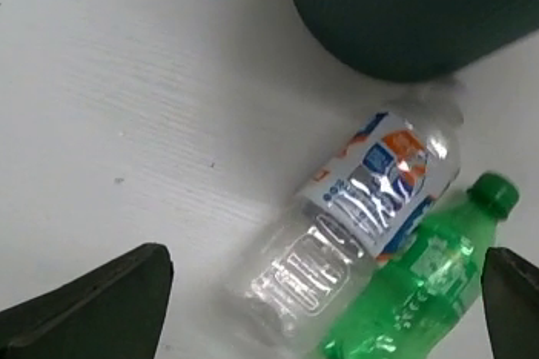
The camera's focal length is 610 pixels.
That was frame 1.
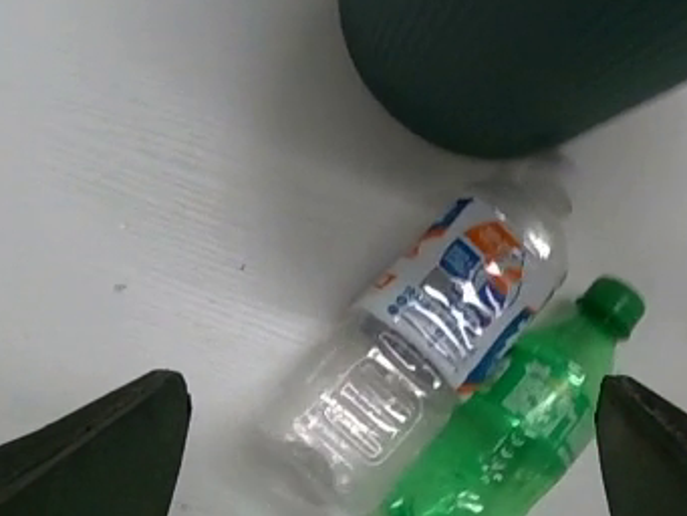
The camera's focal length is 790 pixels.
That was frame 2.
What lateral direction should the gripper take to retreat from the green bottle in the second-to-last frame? Left.
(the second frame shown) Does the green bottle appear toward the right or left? Right.
